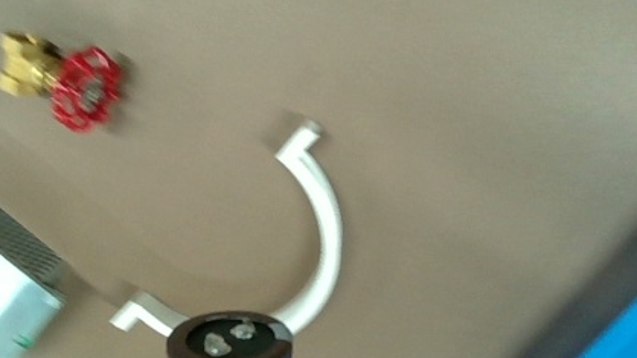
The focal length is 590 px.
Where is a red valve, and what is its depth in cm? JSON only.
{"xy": [89, 76], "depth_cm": 34.1}
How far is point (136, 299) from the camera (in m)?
0.414
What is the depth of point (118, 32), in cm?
36.6
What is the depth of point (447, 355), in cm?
41.6
